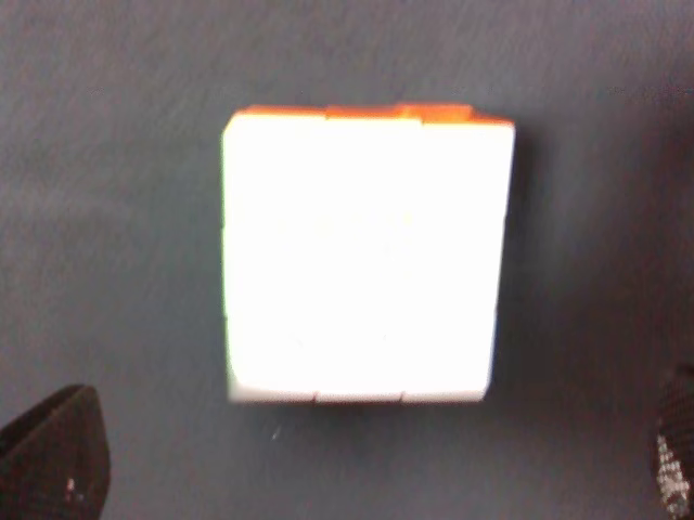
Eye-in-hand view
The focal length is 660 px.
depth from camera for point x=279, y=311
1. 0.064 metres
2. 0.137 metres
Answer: 2
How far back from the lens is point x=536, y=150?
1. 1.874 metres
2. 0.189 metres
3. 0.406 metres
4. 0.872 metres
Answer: 2
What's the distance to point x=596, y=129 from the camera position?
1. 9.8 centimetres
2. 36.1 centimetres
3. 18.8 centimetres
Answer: 3
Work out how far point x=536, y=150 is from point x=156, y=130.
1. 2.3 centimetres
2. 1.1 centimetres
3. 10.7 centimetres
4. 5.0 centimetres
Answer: 3
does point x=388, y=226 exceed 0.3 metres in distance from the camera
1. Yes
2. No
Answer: 2
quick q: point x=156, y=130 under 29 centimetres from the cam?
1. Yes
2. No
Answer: 1
